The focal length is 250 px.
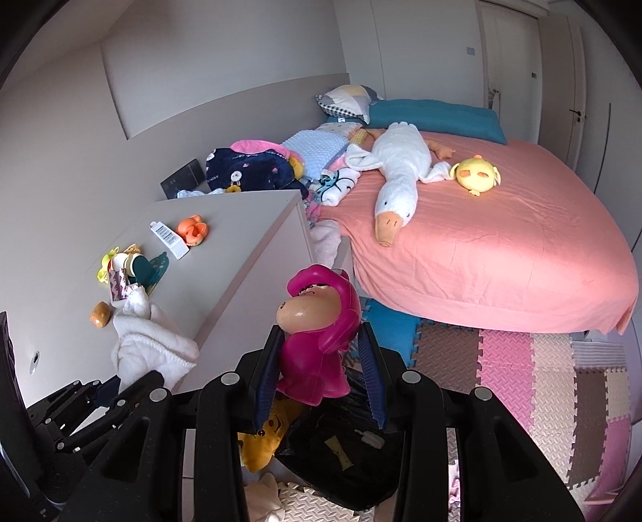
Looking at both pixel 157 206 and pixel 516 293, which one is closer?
pixel 157 206

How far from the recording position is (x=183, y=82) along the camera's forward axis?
54.8 cm

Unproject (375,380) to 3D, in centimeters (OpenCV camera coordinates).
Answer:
(1.9, 3.9, 7.9)

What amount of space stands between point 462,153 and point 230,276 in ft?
4.605

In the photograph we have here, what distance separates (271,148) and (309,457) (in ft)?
3.357

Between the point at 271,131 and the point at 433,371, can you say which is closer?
the point at 433,371

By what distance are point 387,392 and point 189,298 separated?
0.286 m

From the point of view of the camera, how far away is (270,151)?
670mm

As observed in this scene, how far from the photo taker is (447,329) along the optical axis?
949 millimetres

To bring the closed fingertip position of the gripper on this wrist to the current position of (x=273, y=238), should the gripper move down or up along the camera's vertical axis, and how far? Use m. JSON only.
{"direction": "up", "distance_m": 0.085}

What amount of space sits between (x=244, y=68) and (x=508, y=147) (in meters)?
1.738

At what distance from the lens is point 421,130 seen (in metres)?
1.464

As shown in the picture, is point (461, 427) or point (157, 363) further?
point (157, 363)

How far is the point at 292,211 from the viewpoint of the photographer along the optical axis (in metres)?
0.419

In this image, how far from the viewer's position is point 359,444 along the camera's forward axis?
669 millimetres

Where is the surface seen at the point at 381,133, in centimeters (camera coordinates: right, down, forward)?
(39.1, -89.8, 140.1)

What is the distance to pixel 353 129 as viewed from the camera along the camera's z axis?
1379mm

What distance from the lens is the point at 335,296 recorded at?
0.356 feet

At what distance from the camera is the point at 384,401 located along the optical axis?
0.222ft

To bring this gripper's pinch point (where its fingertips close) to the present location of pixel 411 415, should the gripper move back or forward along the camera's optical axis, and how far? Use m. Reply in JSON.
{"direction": "back", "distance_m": 0.069}

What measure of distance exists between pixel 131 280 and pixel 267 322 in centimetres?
23.8

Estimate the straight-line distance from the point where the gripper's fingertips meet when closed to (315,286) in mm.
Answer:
34

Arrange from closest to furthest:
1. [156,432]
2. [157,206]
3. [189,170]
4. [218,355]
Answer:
1. [156,432]
2. [218,355]
3. [157,206]
4. [189,170]

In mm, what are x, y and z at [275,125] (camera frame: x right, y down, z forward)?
(-239, -759, 1111)

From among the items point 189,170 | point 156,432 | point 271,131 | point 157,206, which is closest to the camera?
point 156,432

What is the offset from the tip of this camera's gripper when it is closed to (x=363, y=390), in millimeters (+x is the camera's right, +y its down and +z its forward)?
(131, 340, 569)

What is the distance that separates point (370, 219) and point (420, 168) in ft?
1.174
